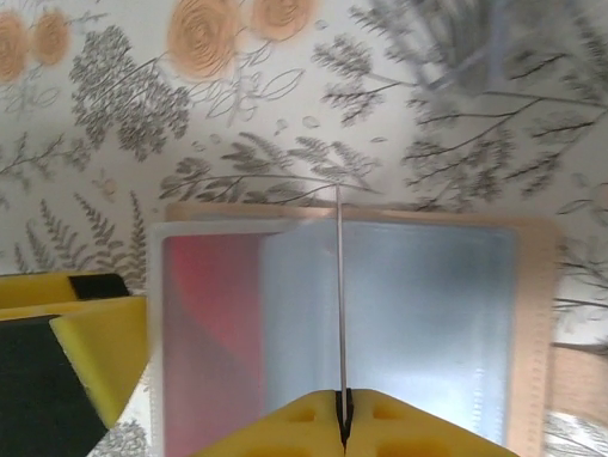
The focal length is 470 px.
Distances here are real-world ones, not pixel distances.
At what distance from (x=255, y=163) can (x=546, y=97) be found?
113 millimetres

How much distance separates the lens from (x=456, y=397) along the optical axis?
153 mm

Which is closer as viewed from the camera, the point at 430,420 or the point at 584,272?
the point at 430,420

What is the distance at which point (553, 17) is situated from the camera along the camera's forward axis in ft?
0.458

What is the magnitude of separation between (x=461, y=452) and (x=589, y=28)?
0.133 m

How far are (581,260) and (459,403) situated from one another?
61 mm

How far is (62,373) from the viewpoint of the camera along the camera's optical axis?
12.7 centimetres

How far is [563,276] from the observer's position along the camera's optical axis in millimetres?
142

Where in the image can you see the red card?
(203, 333)

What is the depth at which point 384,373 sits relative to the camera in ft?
0.541

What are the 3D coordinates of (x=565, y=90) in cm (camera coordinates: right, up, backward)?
(8.1, 4.3, -13.9)

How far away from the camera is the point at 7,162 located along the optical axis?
0.287m

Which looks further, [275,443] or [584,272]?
[584,272]

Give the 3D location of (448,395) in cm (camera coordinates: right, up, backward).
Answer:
(4.9, -5.7, -15.4)

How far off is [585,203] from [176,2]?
189 mm

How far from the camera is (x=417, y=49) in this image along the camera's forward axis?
162mm

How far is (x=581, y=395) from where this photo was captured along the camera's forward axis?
140 millimetres

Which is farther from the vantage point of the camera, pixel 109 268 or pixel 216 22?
pixel 109 268
